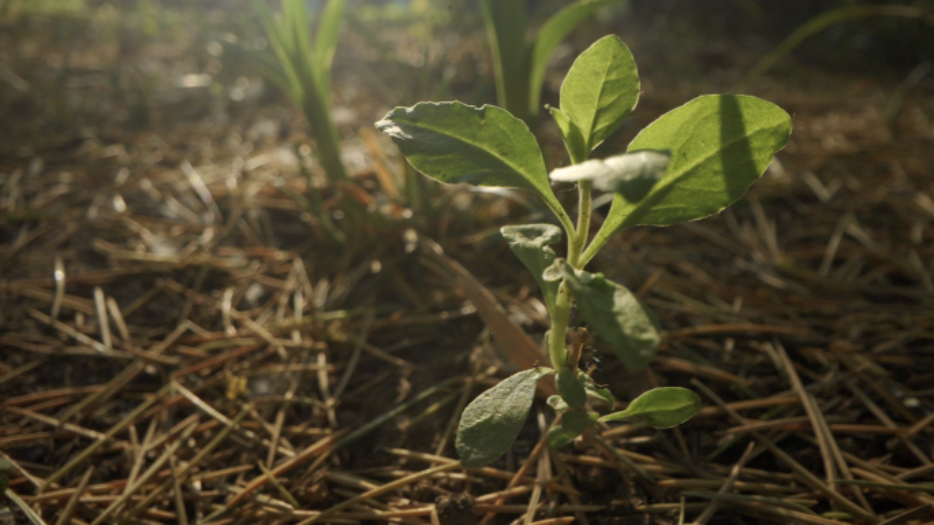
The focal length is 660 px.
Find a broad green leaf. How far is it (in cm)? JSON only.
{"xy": [702, 160], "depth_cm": 13.5}
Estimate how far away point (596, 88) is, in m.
0.138
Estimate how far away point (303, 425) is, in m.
0.193
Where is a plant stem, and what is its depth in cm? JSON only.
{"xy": [563, 290], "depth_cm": 14.1}
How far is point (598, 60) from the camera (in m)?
0.136
